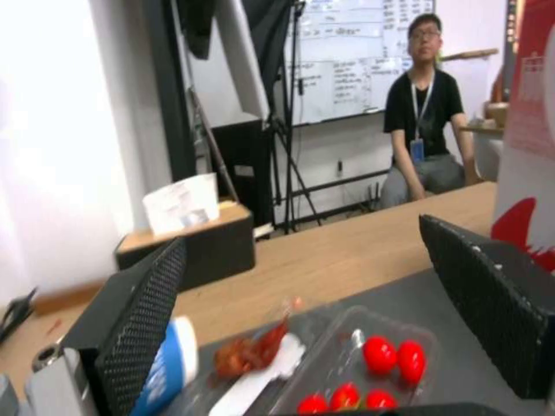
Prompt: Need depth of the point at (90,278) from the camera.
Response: roughly 498 mm

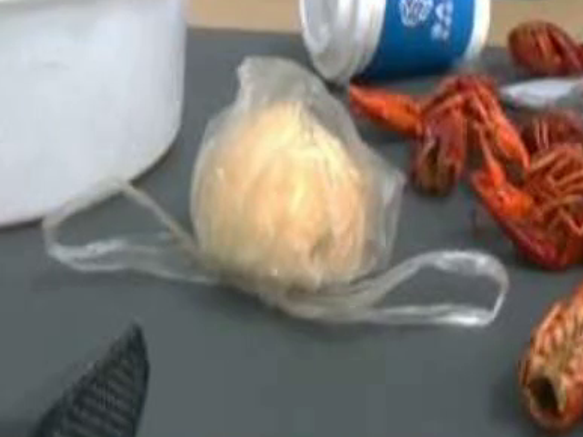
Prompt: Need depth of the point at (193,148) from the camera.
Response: roughly 428 mm

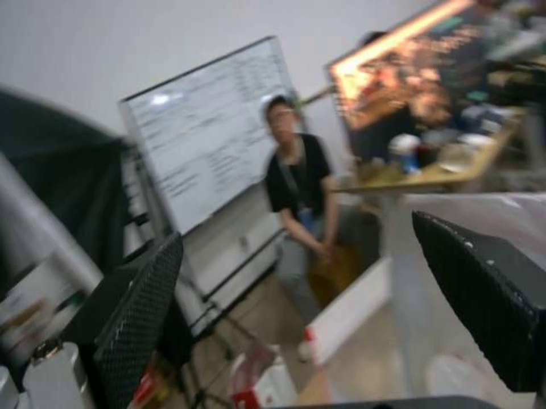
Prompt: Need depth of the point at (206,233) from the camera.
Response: roughly 2447 mm

